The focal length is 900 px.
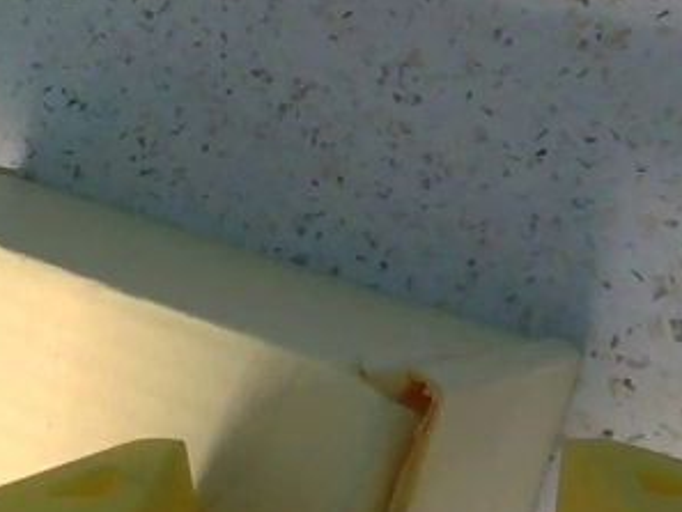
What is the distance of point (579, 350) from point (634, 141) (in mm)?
44

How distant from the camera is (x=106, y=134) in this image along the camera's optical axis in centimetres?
23.4

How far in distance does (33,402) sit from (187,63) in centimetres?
13.0

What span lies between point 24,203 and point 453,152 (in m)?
0.090

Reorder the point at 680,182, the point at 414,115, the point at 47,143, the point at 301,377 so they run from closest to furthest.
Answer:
1. the point at 301,377
2. the point at 680,182
3. the point at 414,115
4. the point at 47,143

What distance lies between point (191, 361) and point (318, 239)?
108 mm

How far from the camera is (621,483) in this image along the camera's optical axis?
0.080m

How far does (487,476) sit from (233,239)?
105mm

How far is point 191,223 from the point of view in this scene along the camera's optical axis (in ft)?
0.730

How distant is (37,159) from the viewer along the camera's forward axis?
0.242 metres

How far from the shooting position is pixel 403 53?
0.202 m

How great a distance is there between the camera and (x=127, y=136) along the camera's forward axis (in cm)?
23.1

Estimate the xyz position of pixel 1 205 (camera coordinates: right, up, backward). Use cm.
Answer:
(-6.1, 0.9, -16.3)

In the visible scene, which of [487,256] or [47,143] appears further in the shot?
[47,143]

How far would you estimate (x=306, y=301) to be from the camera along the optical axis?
14.5cm

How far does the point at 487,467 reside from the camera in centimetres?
12.9

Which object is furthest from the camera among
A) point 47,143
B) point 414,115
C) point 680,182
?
point 47,143

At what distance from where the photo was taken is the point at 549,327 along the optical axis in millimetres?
188

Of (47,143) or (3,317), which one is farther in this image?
(47,143)

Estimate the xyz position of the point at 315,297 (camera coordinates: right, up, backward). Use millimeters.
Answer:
(-4, -7, -156)

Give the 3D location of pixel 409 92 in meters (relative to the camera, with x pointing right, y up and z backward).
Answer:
(0.016, 0.037, -0.201)

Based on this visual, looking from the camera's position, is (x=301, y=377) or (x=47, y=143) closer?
(x=301, y=377)

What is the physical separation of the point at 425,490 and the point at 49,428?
0.046 meters
